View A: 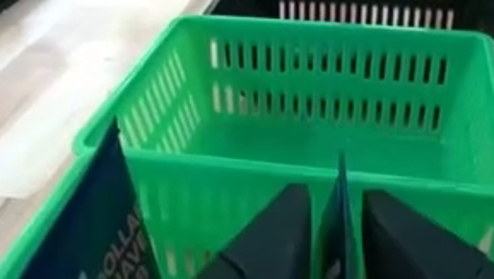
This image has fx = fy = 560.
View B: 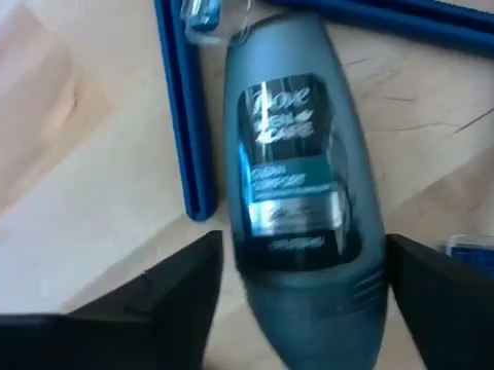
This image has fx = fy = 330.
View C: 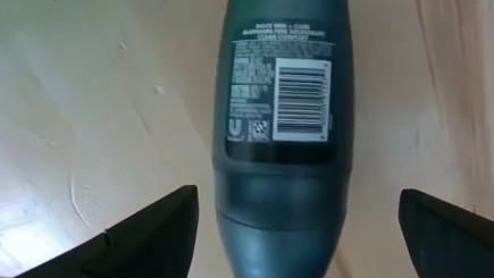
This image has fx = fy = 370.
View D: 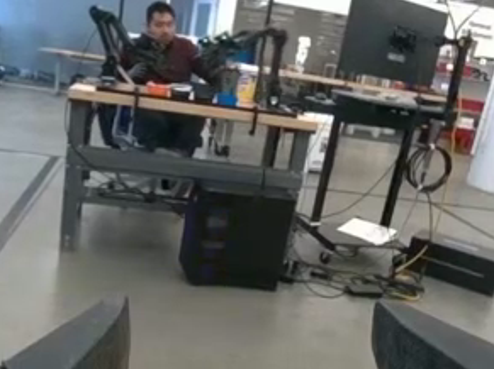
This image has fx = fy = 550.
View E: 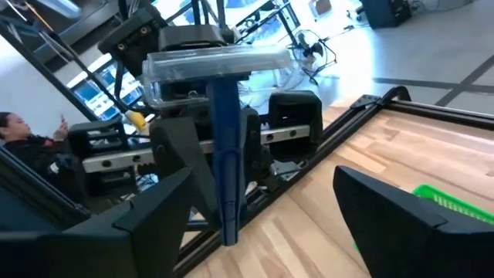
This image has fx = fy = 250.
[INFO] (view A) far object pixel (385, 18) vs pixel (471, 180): Pixel (385, 18)
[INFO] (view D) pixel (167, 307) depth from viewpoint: 60 inches
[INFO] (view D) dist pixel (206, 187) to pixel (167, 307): 14 inches
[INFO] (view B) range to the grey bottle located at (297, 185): 4 inches
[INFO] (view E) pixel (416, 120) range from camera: 23 inches
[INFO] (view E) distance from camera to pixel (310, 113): 8 inches
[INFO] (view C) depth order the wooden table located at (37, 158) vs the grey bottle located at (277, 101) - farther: The wooden table
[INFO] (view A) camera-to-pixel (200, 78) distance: 11 inches
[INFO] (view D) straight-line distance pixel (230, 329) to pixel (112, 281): 16 inches
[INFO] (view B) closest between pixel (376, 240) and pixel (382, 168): Pixel (376, 240)
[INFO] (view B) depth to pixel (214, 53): 4 inches
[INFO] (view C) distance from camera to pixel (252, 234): 4 inches
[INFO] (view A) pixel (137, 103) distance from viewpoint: 9 inches
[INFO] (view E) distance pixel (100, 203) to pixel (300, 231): 17 inches
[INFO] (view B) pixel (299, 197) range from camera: 4 inches
